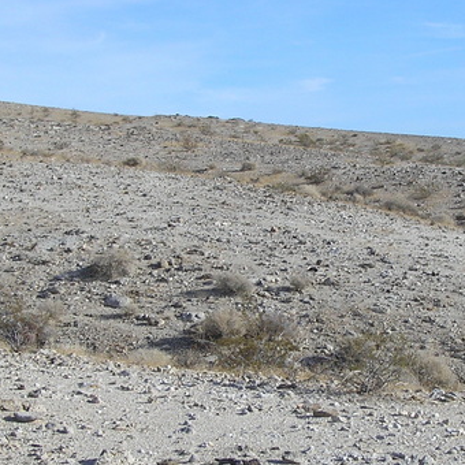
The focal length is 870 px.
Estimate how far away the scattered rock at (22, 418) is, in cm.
841.4
